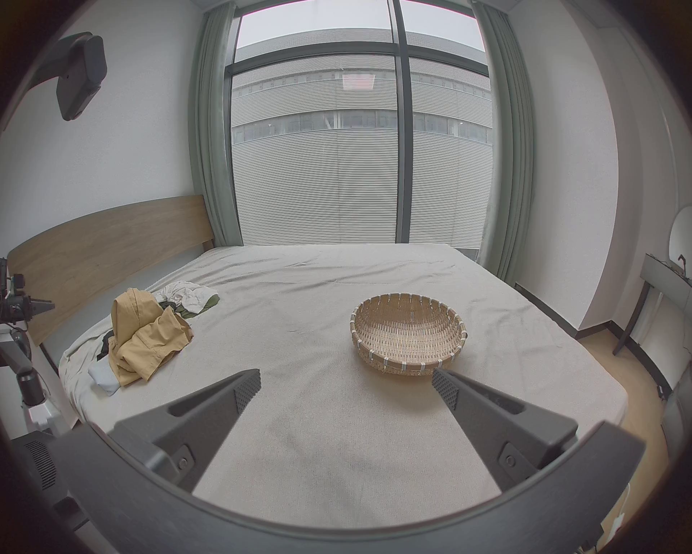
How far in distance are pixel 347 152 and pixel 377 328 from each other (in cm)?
131.2

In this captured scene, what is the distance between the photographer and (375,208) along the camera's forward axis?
1.41 meters

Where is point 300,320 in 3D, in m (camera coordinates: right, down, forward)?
(-0.139, 0.128, 0.552)

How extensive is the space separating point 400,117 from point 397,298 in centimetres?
135.6

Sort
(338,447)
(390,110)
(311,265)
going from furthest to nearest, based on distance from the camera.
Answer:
1. (390,110)
2. (311,265)
3. (338,447)

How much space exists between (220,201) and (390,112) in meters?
1.49

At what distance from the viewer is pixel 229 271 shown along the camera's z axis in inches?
36.12

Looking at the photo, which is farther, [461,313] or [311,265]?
[311,265]

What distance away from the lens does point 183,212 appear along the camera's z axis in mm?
1068

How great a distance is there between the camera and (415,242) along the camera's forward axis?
1384mm

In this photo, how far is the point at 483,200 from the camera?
1.19m

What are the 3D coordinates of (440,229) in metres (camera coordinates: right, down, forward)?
(0.731, -0.367, 1.322)

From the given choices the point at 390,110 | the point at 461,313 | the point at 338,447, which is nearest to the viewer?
the point at 338,447

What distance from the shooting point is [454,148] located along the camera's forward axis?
1070 millimetres

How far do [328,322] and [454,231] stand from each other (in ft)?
4.21

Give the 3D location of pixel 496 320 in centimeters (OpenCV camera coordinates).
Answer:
(47.8, 13.5, 48.6)

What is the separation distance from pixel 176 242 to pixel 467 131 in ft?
7.31

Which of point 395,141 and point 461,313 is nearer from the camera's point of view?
point 461,313

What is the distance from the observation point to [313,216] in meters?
1.44

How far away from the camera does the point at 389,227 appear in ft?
4.79

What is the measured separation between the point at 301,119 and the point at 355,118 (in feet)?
1.34

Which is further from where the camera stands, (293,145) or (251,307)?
(293,145)

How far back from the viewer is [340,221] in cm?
144.9
